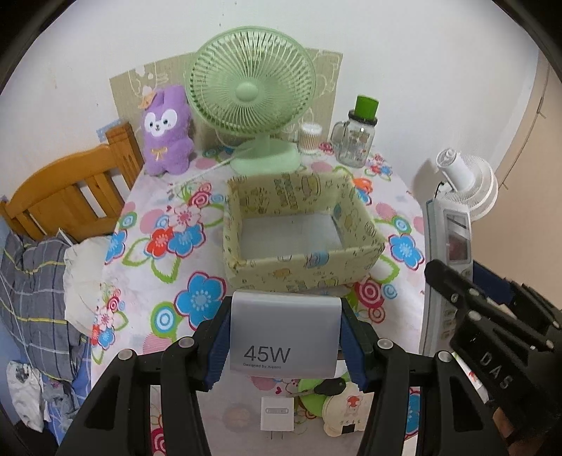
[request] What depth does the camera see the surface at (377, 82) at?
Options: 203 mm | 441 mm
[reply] 441 mm
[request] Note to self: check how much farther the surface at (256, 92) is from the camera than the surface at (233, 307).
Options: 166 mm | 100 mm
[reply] 166 mm
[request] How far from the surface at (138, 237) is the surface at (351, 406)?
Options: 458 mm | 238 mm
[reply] 458 mm
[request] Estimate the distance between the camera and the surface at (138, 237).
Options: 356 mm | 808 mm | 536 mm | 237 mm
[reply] 356 mm
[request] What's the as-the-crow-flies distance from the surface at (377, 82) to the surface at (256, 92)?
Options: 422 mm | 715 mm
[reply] 422 mm
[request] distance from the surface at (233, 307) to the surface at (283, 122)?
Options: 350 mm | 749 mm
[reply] 350 mm
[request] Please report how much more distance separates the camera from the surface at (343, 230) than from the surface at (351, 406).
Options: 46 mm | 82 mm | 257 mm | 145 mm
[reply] 145 mm
